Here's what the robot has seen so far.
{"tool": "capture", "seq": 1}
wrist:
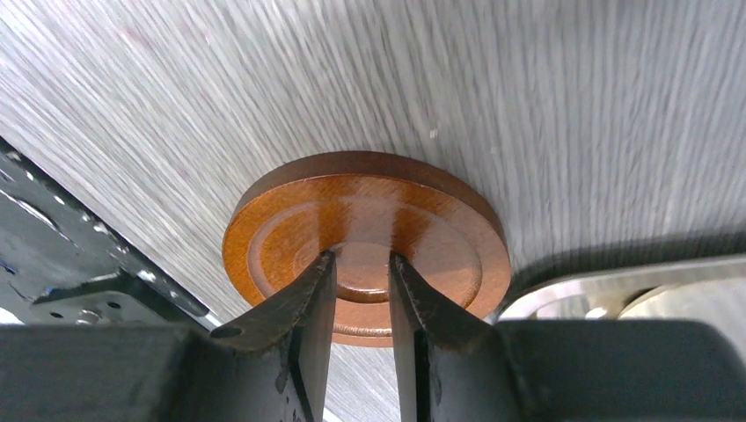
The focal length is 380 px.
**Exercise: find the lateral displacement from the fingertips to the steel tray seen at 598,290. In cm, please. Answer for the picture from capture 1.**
right 9 cm

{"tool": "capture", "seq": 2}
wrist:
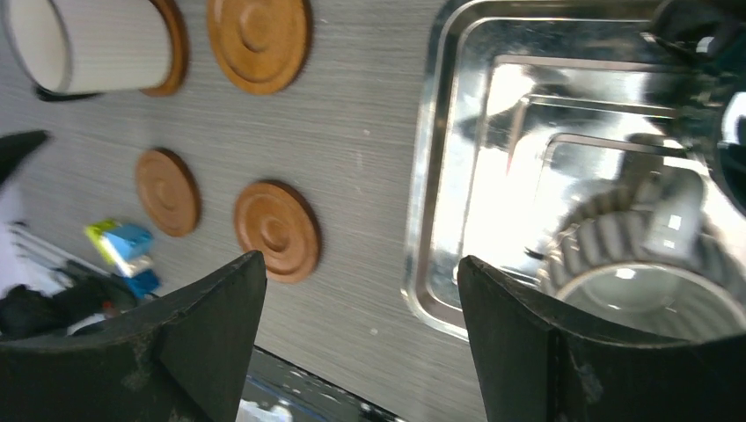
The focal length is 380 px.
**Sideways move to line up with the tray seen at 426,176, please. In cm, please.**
right 5 cm

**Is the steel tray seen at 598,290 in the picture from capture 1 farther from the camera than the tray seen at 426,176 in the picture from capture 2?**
no

